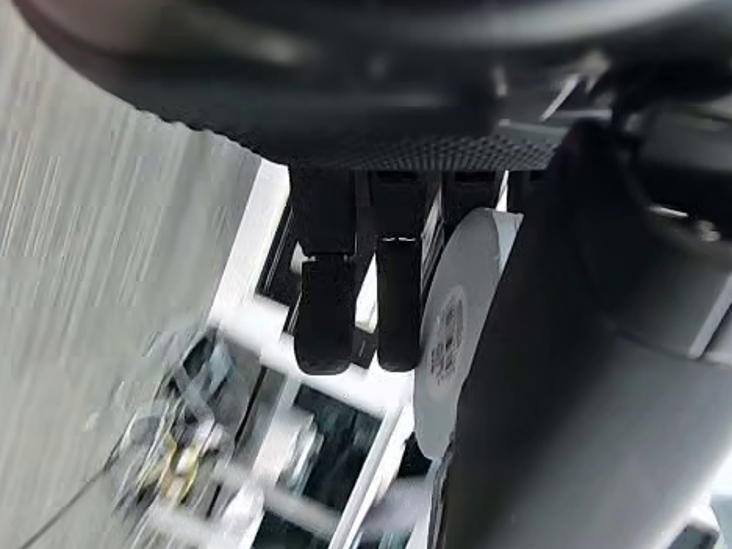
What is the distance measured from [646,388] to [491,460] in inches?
0.89

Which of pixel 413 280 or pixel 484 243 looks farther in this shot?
pixel 413 280

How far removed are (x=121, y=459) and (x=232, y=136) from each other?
1.555 m

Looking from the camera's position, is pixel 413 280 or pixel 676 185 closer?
pixel 676 185

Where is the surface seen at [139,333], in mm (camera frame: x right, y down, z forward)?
(-566, 155, 1281)

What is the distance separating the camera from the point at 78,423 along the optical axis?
1215mm

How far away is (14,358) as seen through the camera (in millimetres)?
1000

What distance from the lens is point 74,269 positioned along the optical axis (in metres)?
1.039

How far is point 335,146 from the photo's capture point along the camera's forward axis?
74 millimetres

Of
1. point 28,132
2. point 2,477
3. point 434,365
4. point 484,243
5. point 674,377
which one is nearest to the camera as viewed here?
point 674,377

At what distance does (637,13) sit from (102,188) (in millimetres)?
1129

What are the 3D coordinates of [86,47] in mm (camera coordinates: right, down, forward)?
(-28, -23, 54)

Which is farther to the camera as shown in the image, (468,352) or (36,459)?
(36,459)

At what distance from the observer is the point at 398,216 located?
5.35 inches

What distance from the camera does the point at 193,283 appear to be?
139.2cm

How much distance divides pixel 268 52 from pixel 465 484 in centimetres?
5.8

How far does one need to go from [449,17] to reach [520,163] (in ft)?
0.154

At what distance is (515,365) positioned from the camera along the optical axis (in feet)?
0.175

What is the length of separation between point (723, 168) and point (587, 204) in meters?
0.014

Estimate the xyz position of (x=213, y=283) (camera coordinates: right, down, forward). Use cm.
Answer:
(-44.5, 3.1, 147.6)

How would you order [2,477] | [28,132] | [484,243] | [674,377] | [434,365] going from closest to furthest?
1. [674,377]
2. [484,243]
3. [434,365]
4. [28,132]
5. [2,477]

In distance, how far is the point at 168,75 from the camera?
53 mm

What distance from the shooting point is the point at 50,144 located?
0.901 meters
